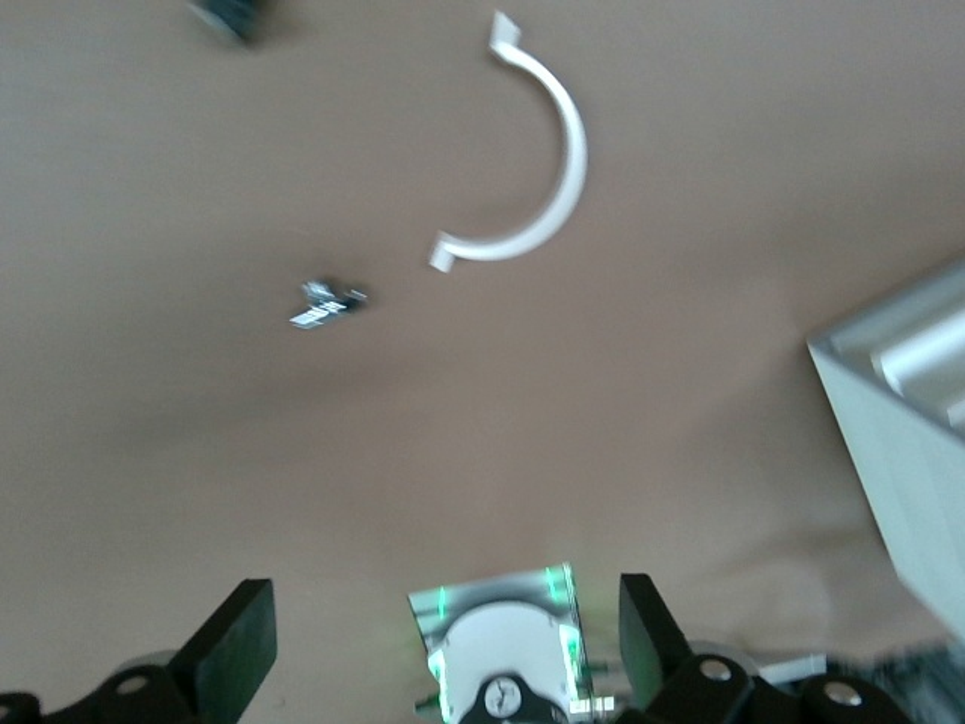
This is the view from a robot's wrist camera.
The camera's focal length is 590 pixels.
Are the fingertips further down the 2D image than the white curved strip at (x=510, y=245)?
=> Yes
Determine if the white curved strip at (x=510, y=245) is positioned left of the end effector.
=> No
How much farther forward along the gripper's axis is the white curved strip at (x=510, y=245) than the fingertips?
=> 35.4 centimetres
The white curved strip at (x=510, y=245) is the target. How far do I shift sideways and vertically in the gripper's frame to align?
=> 3.0 centimetres to the right, 13.8 centimetres up
